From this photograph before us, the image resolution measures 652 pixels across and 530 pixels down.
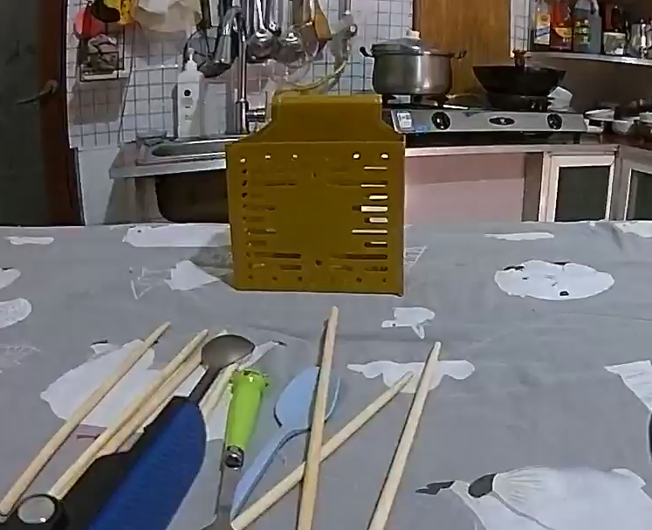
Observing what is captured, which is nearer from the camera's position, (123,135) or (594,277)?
(594,277)

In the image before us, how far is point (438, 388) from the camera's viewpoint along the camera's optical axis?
0.315m

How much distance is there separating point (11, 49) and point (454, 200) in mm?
1509

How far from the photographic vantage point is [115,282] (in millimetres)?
488

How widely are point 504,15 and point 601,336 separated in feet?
6.266

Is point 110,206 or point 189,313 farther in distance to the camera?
point 110,206

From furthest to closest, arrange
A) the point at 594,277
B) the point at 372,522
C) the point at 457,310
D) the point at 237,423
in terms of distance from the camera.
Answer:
the point at 594,277 → the point at 457,310 → the point at 237,423 → the point at 372,522

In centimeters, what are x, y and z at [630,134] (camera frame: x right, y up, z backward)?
(115.7, 50.5, -178.5)

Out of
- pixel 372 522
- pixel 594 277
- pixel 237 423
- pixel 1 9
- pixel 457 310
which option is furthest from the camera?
pixel 1 9

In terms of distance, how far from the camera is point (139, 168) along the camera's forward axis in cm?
114.5

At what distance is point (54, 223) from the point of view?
1656 millimetres

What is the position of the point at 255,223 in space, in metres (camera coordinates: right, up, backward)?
(-0.061, 0.035, -0.458)

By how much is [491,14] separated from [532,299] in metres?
1.813

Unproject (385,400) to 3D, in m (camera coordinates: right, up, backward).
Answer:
(0.033, -0.078, -0.304)

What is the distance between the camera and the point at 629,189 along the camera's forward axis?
5.031 feet

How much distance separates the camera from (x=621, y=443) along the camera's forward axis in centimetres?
24.0

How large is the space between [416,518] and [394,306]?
0.756ft

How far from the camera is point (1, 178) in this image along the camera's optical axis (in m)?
1.571

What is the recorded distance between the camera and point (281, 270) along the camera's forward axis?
1.536 ft

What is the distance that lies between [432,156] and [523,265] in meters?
0.975

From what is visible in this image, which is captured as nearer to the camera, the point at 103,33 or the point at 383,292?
the point at 383,292

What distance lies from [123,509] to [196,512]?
166 mm

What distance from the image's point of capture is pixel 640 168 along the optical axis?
146.9 centimetres
